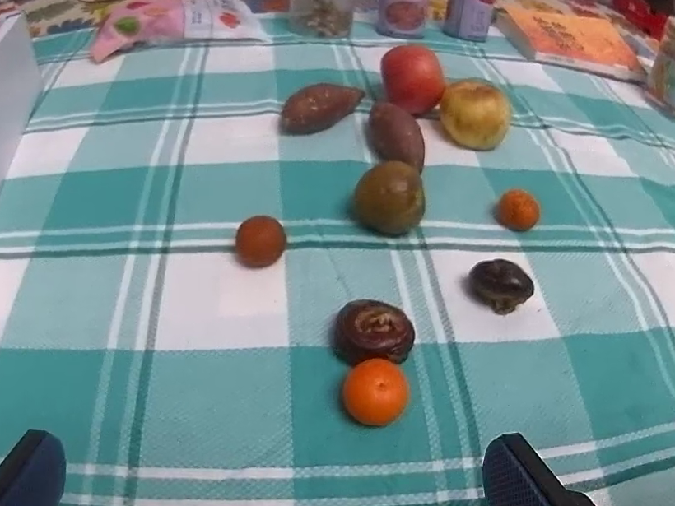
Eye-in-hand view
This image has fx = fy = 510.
Question: Measured lengthwise in real life, which is shorter, the dark brown round fruit at <261, 239> or the red apple at <411, 71>?
Answer: The dark brown round fruit.

Question: In the robot's view, is the green-brown fruit at <389, 193> narrower than 110mm? Write 1 for yes and 0 for no.
Answer: 1

Question: Picture-wise, is the red apple at <411, 71> up or down from the dark brown round fruit at <261, 239>?
Answer: Up.

Question: Looking at this image, is the green-brown fruit at <389, 193> placed to the right or the left of the dark brown round fruit at <261, 239>?
Answer: Right.

Question: In this photo, would you say the red apple at <411, 71> is down or up from the green-brown fruit at <389, 193>?
Answer: Up.

